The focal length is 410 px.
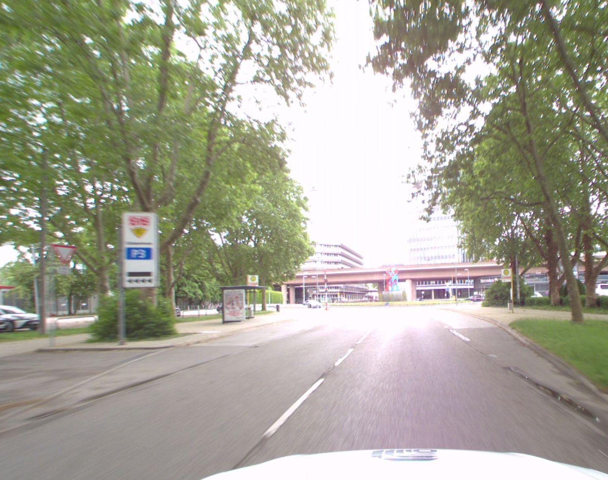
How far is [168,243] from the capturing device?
19.8 meters

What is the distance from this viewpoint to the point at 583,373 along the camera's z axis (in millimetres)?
6151

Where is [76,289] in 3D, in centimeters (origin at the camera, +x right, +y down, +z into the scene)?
(-2552, 620, 5455)

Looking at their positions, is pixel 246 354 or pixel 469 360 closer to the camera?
pixel 469 360

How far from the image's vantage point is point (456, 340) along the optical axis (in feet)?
44.6

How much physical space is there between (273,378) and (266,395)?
4.84ft

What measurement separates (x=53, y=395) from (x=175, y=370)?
275 cm

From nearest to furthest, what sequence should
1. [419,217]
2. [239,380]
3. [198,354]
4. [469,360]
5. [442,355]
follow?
[239,380], [469,360], [442,355], [198,354], [419,217]

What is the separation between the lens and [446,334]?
1632 centimetres

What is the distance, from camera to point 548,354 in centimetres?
841

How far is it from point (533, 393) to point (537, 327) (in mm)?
7556

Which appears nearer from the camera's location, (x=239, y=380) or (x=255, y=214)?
(x=239, y=380)

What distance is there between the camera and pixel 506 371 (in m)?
7.48

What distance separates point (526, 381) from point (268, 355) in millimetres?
7587

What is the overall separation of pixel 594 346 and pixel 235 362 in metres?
8.81

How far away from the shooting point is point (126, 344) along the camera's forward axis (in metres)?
16.2

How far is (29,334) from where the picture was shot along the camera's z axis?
24446 mm

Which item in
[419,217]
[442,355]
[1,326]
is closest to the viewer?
[442,355]

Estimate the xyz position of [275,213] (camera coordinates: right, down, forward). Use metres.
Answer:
(-2.45, -2.55, 44.85)

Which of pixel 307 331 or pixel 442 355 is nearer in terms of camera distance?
pixel 442 355

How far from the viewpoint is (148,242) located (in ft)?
54.4

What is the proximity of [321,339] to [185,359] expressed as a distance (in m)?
5.40

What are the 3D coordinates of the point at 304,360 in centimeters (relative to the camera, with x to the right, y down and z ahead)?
(7, 298, 1011)
